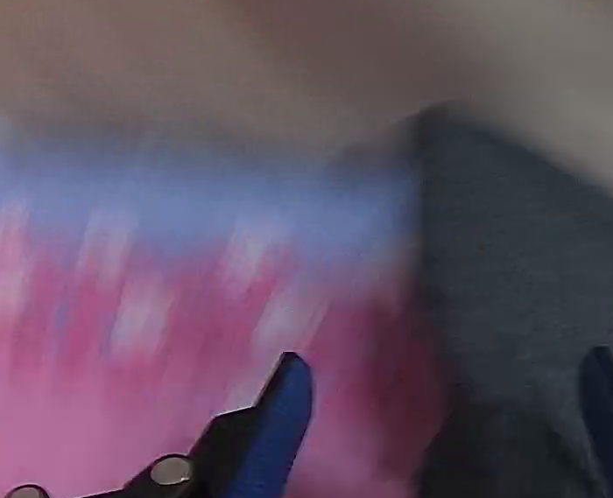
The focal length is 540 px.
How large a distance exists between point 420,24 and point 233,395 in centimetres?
23.6

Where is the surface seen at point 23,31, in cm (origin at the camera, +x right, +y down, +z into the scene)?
(-23.6, -16.0, 36.3)

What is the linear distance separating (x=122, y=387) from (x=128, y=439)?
0.037 meters

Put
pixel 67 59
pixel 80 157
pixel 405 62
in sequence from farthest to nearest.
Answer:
pixel 80 157
pixel 67 59
pixel 405 62

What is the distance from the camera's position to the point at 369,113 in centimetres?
35.4

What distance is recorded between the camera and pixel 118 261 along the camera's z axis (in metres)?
0.391

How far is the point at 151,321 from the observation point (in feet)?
1.145

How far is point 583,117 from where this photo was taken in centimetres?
30.7

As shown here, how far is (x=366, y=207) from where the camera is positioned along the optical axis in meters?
0.445

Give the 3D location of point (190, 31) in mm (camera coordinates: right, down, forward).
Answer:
(-83, -140, 333)

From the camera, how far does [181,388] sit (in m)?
0.310

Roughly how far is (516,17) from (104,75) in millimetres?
300

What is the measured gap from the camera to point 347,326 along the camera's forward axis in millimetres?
351

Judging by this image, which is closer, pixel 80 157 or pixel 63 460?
pixel 63 460

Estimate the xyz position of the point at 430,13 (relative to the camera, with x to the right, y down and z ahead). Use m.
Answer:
(0.063, -0.129, 0.271)

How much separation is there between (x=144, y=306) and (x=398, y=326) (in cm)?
17.3

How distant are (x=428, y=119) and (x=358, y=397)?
7.13 inches

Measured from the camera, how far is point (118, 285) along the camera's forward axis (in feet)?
1.221

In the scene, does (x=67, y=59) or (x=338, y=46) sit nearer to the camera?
(x=338, y=46)

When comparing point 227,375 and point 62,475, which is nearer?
point 62,475

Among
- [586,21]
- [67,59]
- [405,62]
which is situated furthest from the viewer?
[67,59]

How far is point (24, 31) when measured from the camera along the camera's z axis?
14.20 inches

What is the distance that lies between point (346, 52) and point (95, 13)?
0.184 metres
